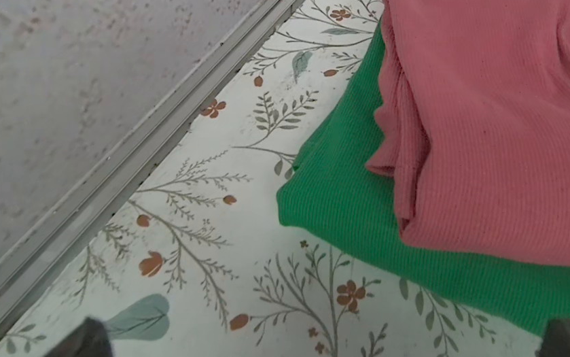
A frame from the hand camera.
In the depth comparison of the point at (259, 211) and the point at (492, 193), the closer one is the point at (492, 193).
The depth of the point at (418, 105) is 7.1 inches.
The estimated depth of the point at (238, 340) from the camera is 8.5 inches.
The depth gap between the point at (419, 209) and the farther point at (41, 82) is 4.5 inches.
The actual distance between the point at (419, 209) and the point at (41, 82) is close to 9.0 inches.
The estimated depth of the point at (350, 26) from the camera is 13.5 inches.
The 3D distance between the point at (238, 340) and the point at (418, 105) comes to 4.8 inches.
